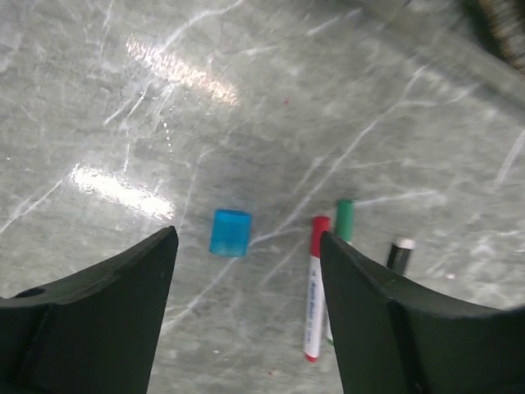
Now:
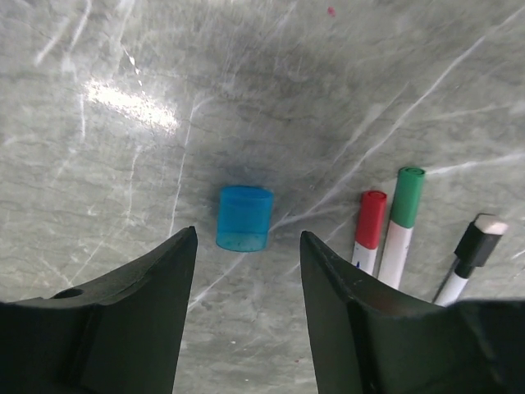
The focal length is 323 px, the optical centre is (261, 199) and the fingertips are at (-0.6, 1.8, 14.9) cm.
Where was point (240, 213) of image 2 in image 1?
[228, 226]
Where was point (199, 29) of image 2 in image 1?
[208, 108]
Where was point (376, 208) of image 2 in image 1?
[323, 228]
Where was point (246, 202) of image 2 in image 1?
[233, 218]
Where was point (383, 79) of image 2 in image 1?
[320, 141]
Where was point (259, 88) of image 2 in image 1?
[243, 144]
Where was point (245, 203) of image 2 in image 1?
[232, 219]
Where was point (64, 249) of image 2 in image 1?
[91, 258]
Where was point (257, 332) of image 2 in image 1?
[237, 340]
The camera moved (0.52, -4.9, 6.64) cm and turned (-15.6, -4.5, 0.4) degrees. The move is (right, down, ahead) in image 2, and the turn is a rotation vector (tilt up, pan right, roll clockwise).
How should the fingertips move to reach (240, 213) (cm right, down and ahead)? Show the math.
Same point in image 1: (228, 226)
Lens distortion: small
Without the rotation = (228, 226) rotated by (15.6, 4.5, -0.4) degrees = (253, 137)
Shift in y = 137 - 213 = -76 px
Pixels from centre = 137 - 199 = -62 px
Depth = (focal length * move down - pixels from centre * move ahead) / shift = (323 * (-4.9) - (-62) * 6.64) / (-76) = (-1582.7 - (-411.68)) / (-76) = -1171.02 / (-76) = 15.4 cm
Right of the camera = (x - centre x) * depth / focal length = (240 - 261) * 15.4 / 323 = -1.0 cm
Down from the camera = (y - centre y) * depth / focal length = (213 - 199) * 15.4 / 323 = 0.7 cm
Offset = (right, down, depth) - fingertips = (-1.0, 0.7, 15.4) - (-0.6, 1.8, 14.9) = (-0.4, -1.1, 0.5) cm
Between the fingers? maybe
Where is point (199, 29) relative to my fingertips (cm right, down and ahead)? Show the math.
Same point in image 1: (208, 108)
Lens distortion: small
Without the rotation = (208, 108) rotated by (15.6, 4.5, -0.4) degrees = (228, 4)
Shift in x = 228 - 199 = 29 px
Pixels from centre = 228 - 261 = -33 px
Depth = (focal length * move right - pixels from centre * move ahead) / shift = (323 * 0.52 - (-33) * 6.64) / 29 = (167.96 - (-219.12)) / 29 = 387.08 / 29 = 13.3 cm
Right of the camera = (x - centre x) * depth / focal length = (199 - 261) * 13.3 / 323 = -2.6 cm
Down from the camera = (y - centre y) * depth / focal length = (29 - 199) * 13.3 / 323 = -7.0 cm
Offset = (right, down, depth) - fingertips = (-2.6, -7.0, 13.3) - (-0.6, 1.8, 14.9) = (-2.0, -8.8, -1.6) cm
Between the fingers? no
